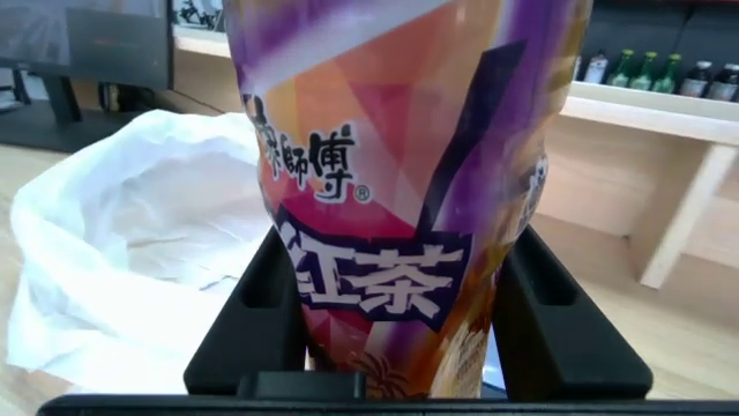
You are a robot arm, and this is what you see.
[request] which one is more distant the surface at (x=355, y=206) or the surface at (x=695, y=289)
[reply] The surface at (x=695, y=289) is deeper.
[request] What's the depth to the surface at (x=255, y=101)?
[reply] Depth: 6.3 cm.
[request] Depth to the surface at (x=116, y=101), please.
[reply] The camera is 75.2 cm from the surface at (x=116, y=101).
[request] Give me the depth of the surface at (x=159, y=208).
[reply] Estimated at 41.7 cm.
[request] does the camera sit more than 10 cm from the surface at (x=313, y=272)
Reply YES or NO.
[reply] NO
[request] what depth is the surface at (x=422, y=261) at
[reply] That's 6.8 cm.
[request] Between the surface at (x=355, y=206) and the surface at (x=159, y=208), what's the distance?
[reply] I'd say 42.0 cm.
